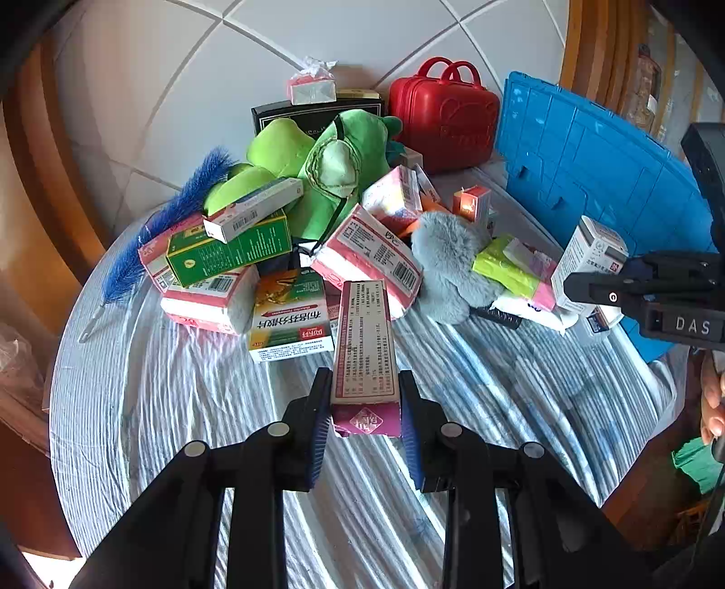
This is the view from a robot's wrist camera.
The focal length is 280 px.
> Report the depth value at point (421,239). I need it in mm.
294
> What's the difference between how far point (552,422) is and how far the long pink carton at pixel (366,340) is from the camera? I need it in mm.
119
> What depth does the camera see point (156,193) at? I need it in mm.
544
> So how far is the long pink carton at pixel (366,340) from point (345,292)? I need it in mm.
46
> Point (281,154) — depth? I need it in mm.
336
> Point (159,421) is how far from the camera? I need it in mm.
249
